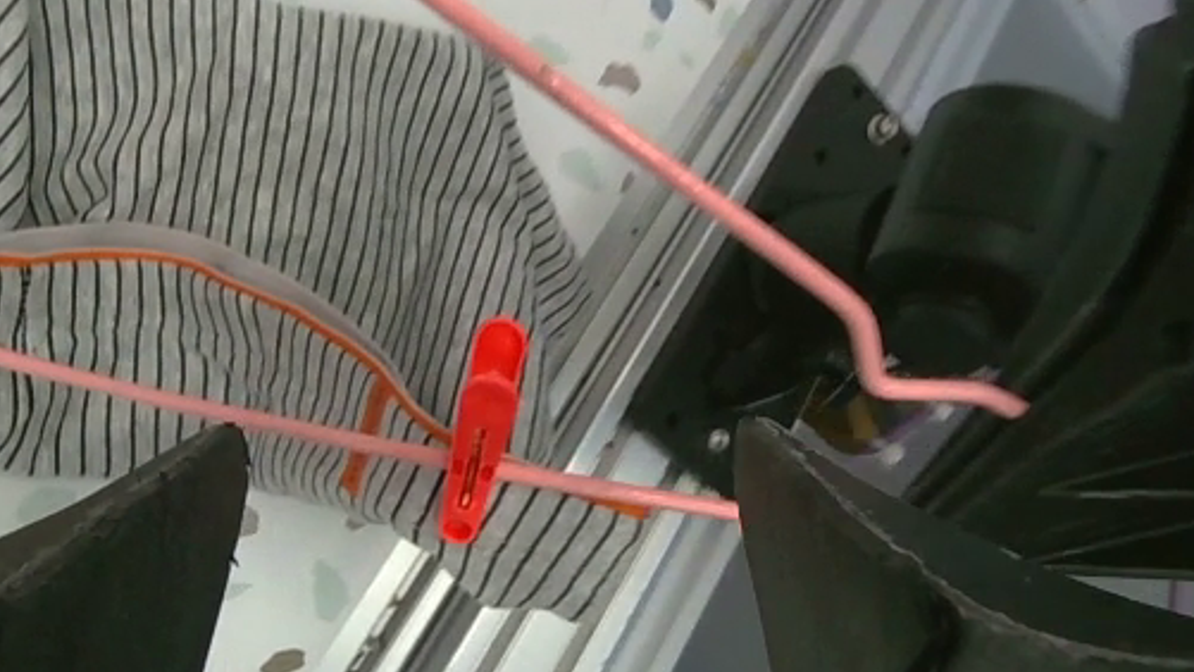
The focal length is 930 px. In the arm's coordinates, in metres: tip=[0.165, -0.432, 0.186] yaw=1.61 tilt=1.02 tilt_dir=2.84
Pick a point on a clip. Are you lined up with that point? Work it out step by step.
Clip: pixel (489, 396)
Going straight down, the gripper lands at: (270, 403)
Error right in the image: about 0.017 m
Error up in the image: about 0.005 m
Image right, in the arm's axes = (cos(yaw), sin(yaw)) = (cos(1.61), sin(1.61)) = (-0.039, 0.999)
Image up, in the arm's axes = (-sin(yaw), cos(yaw)) = (-0.999, -0.039)
Move = error right * image right + error up * image up = 0.017 * (-0.039, 0.999) + 0.005 * (-0.999, -0.039) = (-0.006, 0.017) m
Goal = tip + move = (0.165, -0.432) + (-0.006, 0.017) = (0.159, -0.415) m
Distance to move = sqrt((-0.006)^2 + 0.017^2) = 0.018 m
Lined up (within 0.02 m)? 0.018 < 0.02, so yes
